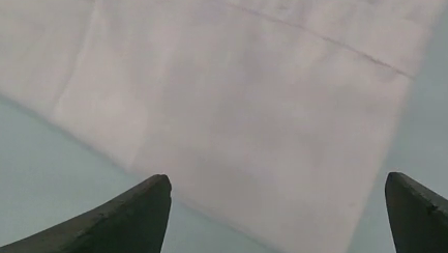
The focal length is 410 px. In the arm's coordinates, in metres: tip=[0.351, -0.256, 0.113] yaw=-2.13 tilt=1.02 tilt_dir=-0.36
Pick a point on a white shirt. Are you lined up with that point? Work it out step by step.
White shirt: pixel (237, 40)
Spot straight below the gripper: (328, 182)
Gap right in the image ≈ -0.053 m
Gap up in the image ≈ 0.089 m
Image right, in the arm's axes = (cos(yaw), sin(yaw)) = (cos(-2.13), sin(-2.13)) = (-0.531, -0.848)
Image up, in the arm's axes = (-sin(yaw), cos(yaw)) = (0.848, -0.531)
Move = gap right * image right + gap up * image up = -0.053 * (-0.531, -0.848) + 0.089 * (0.848, -0.531) = (0.104, -0.002) m
New position = tip + move = (0.351, -0.256) + (0.104, -0.002) = (0.455, -0.258) m
Length of the move = sqrt(0.104^2 + (-0.002)^2) = 0.104 m
Lined up (within 0.02 m)? 0.104 >= 0.02, so no
